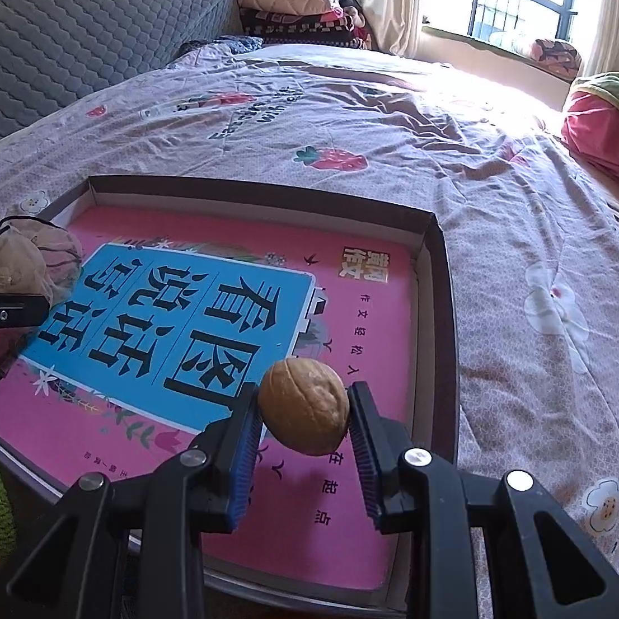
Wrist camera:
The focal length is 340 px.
**Is the walnut at (x=305, y=406) narrower than a width of 10 millimetres? (yes/no)**
no

**From the camera's view, to reach the shallow dark-walled tray at (x=439, y=271), which way must the pink book at (x=210, y=316) travel horizontally?**
right

**Which horizontal direction in the frame leads the walnut at (x=305, y=406) to the shallow dark-walled tray at (x=439, y=271)?**
right

**Up or down in the image: which way must the shallow dark-walled tray at (x=439, y=271) move to reach the walnut at (x=305, y=406)?**
down

**The pink book at (x=210, y=316) is the target. Does the walnut at (x=305, y=406) need to go farther from the camera or closer to it to reach it? Answer with one word.**
farther

**For the walnut at (x=305, y=406) to reach the shallow dark-walled tray at (x=439, y=271), which depth direction relative to the camera is needed: farther or closer?**
farther

